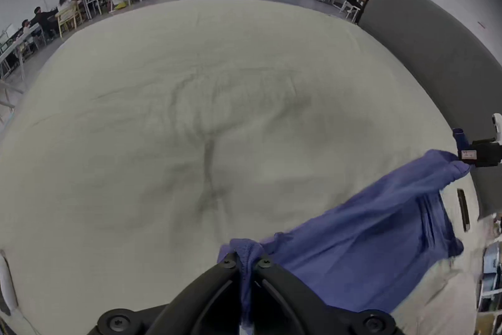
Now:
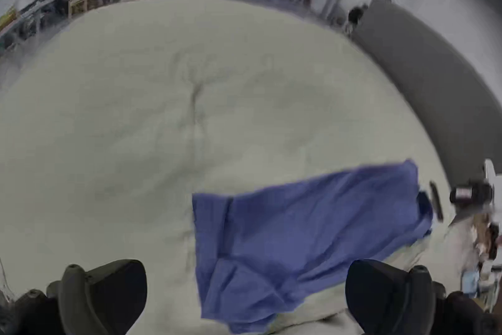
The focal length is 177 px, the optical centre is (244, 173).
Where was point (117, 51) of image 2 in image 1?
[100, 89]
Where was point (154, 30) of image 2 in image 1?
[140, 50]
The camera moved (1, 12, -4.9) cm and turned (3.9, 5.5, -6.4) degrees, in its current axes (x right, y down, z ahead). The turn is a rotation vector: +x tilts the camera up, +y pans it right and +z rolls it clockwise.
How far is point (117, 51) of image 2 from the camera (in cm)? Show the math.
In image 1: (100, 89)
Lens distortion: too large to triangulate
Estimated depth ≈ 31.8 cm
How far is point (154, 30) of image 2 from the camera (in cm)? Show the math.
In image 1: (140, 50)
Lens distortion: too large to triangulate
Estimated depth ≈ 39.8 cm
